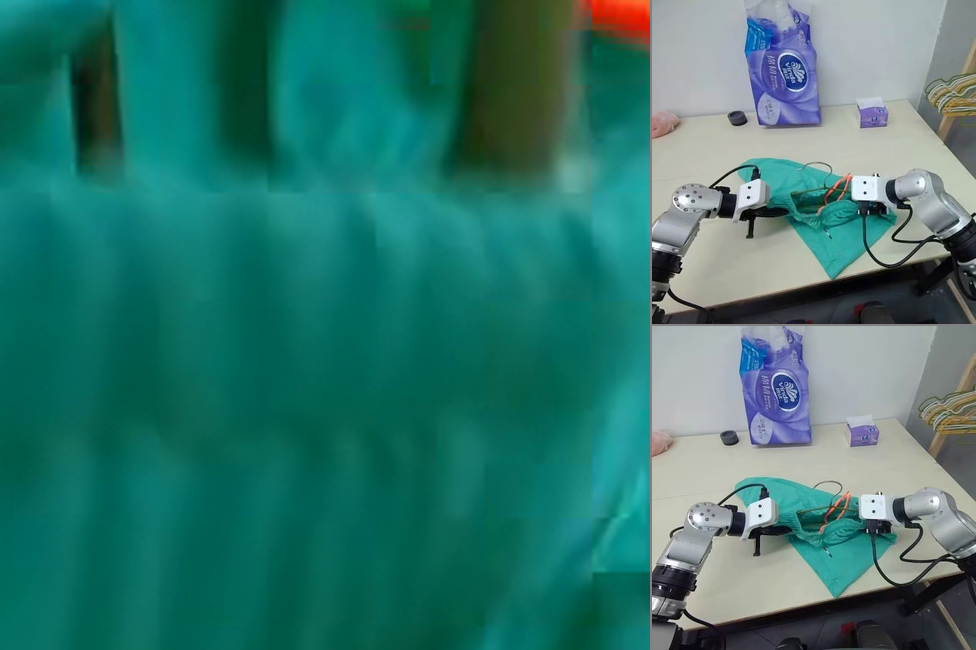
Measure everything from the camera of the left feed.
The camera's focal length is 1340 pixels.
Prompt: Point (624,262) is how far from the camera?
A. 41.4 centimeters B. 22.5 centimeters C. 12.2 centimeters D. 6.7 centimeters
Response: D

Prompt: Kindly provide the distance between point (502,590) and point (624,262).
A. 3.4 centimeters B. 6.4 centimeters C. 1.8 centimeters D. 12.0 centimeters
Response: C

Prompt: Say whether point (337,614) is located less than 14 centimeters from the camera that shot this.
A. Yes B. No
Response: A

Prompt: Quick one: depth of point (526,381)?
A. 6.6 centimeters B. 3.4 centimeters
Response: A

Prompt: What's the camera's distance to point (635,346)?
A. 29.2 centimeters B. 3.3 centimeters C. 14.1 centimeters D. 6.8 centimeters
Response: D

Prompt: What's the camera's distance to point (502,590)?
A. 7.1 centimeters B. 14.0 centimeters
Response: A

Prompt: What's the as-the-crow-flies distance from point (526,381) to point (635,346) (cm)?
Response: 0.6 centimeters.

